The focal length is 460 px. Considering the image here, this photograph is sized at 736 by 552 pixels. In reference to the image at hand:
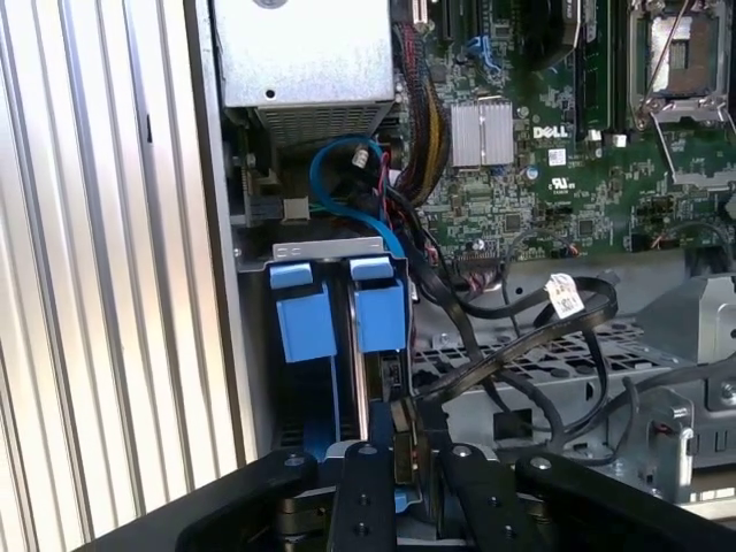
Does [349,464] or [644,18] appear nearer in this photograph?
[349,464]

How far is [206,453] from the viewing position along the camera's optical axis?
0.35 meters

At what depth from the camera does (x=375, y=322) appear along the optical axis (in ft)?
0.61

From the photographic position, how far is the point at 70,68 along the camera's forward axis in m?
0.30

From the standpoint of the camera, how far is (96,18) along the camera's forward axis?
0.983 ft

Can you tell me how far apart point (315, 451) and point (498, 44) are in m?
0.29

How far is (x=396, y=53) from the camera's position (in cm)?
23.8

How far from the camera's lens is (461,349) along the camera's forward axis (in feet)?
1.12

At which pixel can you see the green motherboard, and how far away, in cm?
[518, 173], 32.6 cm

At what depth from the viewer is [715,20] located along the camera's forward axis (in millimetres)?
329

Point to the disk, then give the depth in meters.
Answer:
[366,385], 0.197 meters

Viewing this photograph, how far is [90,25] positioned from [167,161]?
0.10 meters

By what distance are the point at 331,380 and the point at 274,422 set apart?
2.51 inches

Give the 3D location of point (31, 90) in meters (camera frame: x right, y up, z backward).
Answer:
(-0.225, 0.127, -0.299)

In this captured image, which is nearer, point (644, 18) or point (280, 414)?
point (280, 414)

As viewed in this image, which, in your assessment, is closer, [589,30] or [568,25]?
[568,25]

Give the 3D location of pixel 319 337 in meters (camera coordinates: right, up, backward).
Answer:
(-0.020, -0.023, -0.186)

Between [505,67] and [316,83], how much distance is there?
204 millimetres

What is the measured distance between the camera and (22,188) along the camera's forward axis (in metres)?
0.30
